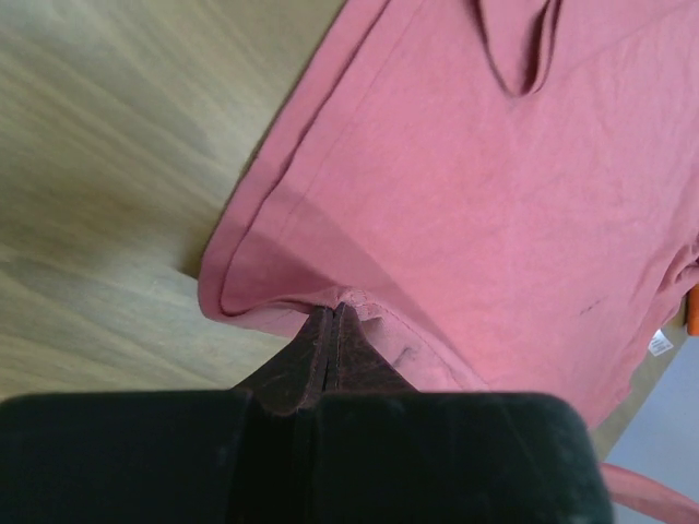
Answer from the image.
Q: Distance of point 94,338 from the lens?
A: 6.5 in
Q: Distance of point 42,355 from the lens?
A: 6.1 in
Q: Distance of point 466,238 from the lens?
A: 10.7 in
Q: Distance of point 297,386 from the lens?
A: 3.1 in
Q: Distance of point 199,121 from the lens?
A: 6.2 in
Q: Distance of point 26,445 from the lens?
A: 1.3 in
